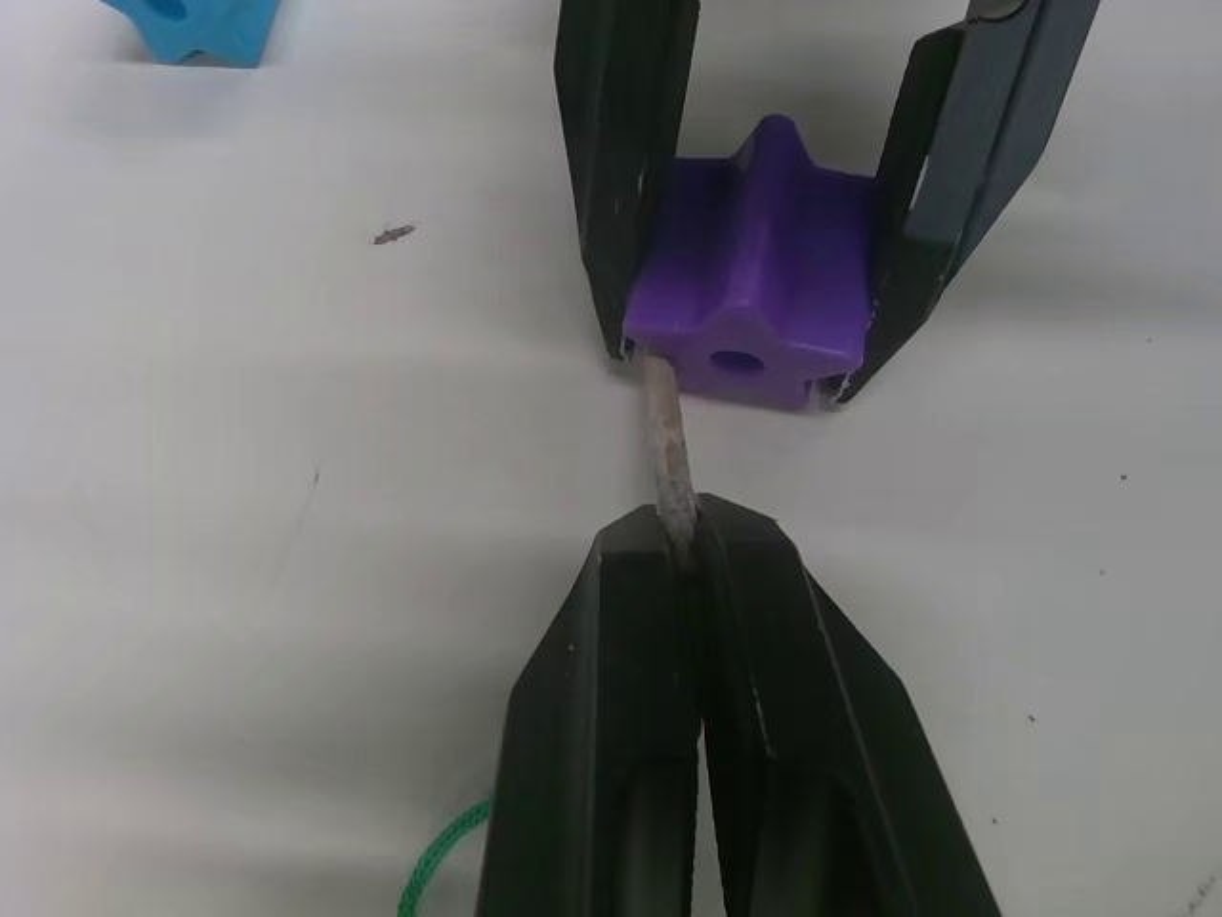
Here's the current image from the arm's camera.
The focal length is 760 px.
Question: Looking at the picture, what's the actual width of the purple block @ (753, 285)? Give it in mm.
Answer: 29 mm

